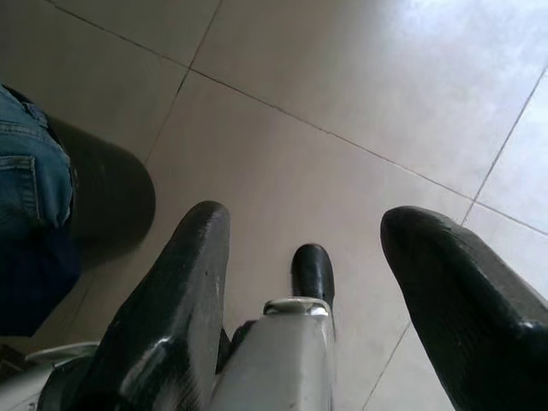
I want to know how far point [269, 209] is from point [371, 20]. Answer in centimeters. approximately 39.2 cm
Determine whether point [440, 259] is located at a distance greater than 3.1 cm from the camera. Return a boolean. true
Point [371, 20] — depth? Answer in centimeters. approximately 62.1 cm
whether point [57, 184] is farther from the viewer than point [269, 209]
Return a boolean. false
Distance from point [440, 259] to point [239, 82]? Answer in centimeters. approximately 63.3 cm
